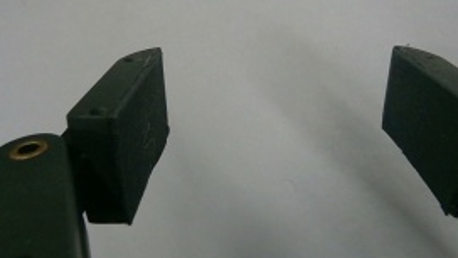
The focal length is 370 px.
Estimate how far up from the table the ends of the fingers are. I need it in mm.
approximately 34mm
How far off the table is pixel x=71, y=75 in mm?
approximately 0mm
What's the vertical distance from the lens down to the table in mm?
approximately 139mm
